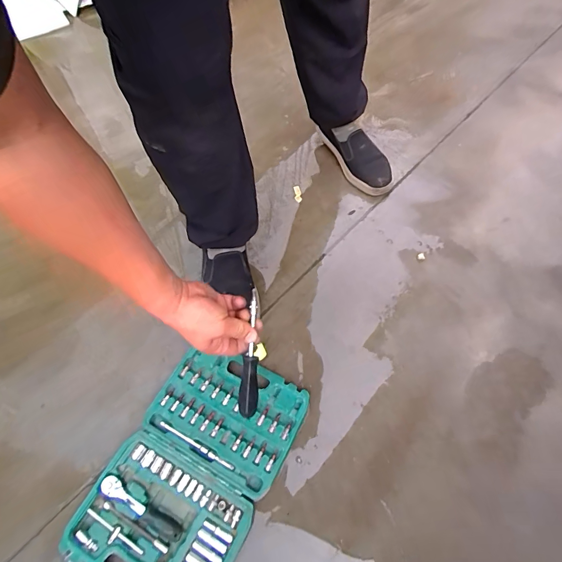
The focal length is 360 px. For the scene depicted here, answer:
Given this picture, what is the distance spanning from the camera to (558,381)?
70.4 cm

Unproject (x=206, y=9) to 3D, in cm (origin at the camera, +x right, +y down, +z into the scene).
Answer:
(-7.3, -26.3, 35.4)

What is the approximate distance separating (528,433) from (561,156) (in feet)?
2.493

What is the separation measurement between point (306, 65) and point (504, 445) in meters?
0.807

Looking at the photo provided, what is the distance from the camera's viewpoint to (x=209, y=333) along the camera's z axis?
0.462 meters

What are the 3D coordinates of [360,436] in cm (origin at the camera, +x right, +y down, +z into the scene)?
(14.4, 28.1, 66.0)

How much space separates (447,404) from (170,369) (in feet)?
1.762

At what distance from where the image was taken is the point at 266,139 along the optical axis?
1.045 metres

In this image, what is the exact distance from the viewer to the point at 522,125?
3.474 ft

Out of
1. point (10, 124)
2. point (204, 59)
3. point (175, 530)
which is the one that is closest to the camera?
point (10, 124)

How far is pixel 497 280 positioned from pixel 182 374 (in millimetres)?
697

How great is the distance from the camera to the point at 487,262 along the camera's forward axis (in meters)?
0.821

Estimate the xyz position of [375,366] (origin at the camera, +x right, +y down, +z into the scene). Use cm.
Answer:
(18.5, 16.8, 71.0)

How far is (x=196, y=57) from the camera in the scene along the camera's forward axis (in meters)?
0.367

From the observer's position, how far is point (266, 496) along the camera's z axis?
0.608 metres

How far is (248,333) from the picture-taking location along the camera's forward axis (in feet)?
1.653

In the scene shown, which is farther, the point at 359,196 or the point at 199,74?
the point at 359,196

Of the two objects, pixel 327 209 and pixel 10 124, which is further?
pixel 327 209

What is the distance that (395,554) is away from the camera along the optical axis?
1.862 ft

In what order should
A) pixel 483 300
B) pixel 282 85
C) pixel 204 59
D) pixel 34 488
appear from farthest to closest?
pixel 282 85 > pixel 483 300 > pixel 34 488 > pixel 204 59

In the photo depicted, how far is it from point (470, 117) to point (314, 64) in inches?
24.24

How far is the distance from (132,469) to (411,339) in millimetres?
573

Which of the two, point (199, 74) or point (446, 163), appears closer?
point (199, 74)
